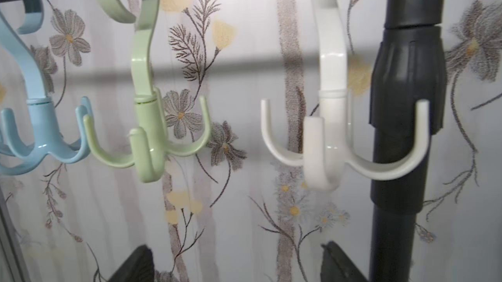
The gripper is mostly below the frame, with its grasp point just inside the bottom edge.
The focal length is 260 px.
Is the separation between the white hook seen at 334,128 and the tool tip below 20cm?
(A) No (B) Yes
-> B
